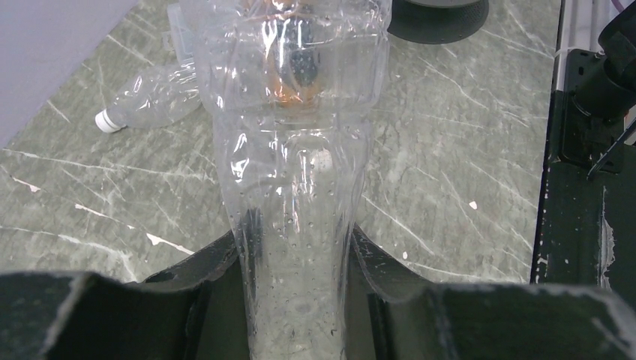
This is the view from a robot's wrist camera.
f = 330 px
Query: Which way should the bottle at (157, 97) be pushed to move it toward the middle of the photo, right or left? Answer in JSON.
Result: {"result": "right"}
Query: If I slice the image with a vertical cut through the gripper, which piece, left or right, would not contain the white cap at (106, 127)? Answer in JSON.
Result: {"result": "right"}
